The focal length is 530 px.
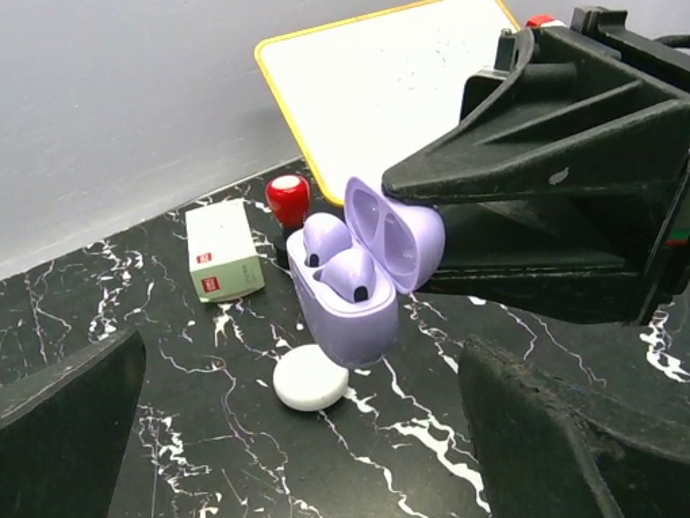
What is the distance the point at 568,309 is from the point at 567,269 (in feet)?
0.056

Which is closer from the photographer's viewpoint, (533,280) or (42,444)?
(42,444)

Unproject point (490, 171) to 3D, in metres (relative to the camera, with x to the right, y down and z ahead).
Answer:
(0.038, -0.023, 0.142)

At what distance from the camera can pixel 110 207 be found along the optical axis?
1.869ft

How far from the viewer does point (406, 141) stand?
53.2 centimetres

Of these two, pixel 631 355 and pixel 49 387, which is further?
pixel 631 355

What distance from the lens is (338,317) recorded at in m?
0.134

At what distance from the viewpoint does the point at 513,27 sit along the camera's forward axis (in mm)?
620

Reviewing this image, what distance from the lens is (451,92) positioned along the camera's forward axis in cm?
56.7

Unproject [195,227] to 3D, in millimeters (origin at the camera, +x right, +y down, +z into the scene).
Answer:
(-134, -28, 468)

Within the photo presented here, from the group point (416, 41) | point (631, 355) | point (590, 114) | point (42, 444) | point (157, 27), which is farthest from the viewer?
point (416, 41)

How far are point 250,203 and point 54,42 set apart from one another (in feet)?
0.775

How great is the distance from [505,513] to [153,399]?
29.8 centimetres

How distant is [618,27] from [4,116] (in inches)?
19.58

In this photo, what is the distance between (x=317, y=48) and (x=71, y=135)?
0.267 metres

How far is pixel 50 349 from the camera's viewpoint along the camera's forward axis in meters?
0.409

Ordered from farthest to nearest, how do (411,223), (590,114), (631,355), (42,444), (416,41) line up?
(416,41) → (631,355) → (590,114) → (411,223) → (42,444)

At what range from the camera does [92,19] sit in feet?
1.580

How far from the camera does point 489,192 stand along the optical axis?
14.4cm

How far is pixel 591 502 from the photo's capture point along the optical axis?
8.1 cm

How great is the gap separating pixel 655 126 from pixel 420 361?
0.248 metres

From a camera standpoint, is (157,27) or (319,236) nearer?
(319,236)

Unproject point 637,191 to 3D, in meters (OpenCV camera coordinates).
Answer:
(0.080, -0.018, 0.151)
